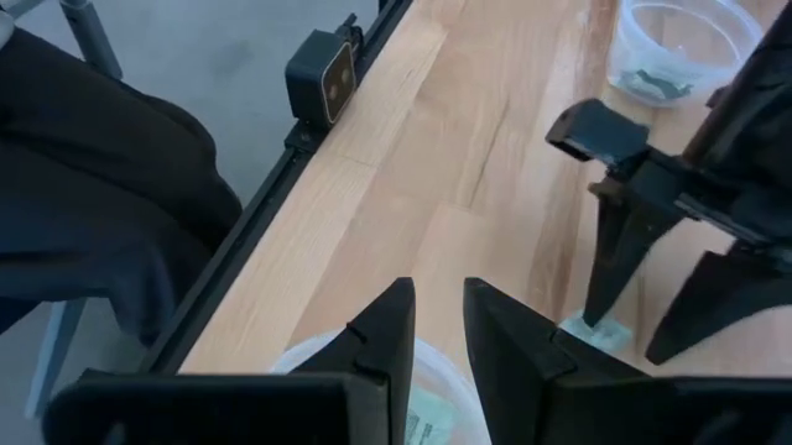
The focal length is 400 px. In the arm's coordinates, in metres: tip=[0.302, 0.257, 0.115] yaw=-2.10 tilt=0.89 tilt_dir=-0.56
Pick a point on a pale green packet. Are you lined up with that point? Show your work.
Pale green packet: at (430, 412)
Spot straight below the gripper: (407, 375)
Offset right in the image ≈ 0.011 m
Offset up in the image ≈ -0.018 m
Image right, in the arm's axes = (cos(yaw), sin(yaw)) = (cos(-2.10), sin(-2.10)) = (-0.505, -0.863)
Image up, in the arm's axes = (-sin(yaw), cos(yaw)) = (0.863, -0.505)
Move = offset right × image right + offset up × image up = 0.011 × (-0.505, -0.863) + (-0.018) × (0.863, -0.505) = (-0.021, 0.000) m
Goal = tip + move = (0.302, 0.257) + (-0.021, 0.000) = (0.281, 0.257) m
Length of the move = √((-0.021)² + 0.000²) = 0.021 m
Lined up (within 0.02 m)? 0.021 ≥ 0.02, so no
